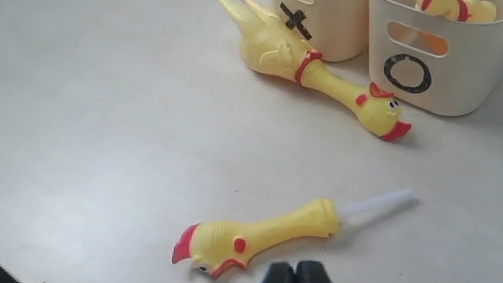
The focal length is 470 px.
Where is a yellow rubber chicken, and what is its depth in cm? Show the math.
Position in the image: (272, 48)
Edges: (232, 19), (399, 136)
Span in the image = sqrt((399 - 232)^2 + (136 - 19)^2) = 204 px
True span ≈ 27.2 cm
Distance = focal length * true span / span in the image = 470 * 27.2 / 204 = 62.7 cm
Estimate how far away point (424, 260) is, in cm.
47.3
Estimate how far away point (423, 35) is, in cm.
54.4
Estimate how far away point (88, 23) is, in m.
0.80
